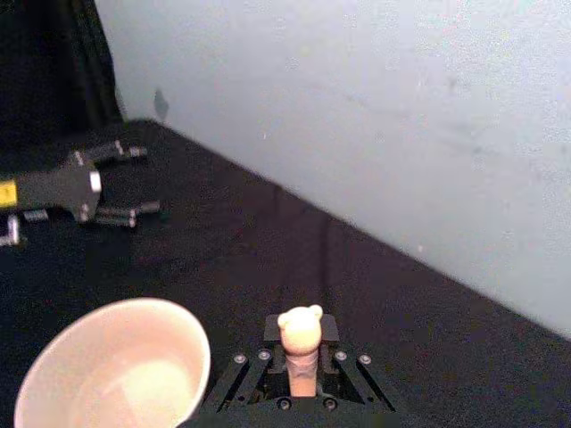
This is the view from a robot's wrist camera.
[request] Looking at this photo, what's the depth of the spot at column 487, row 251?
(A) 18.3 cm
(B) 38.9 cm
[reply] B
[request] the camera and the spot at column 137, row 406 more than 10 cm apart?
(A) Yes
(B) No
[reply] A
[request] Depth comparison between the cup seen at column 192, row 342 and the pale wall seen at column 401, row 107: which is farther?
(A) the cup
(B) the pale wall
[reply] B
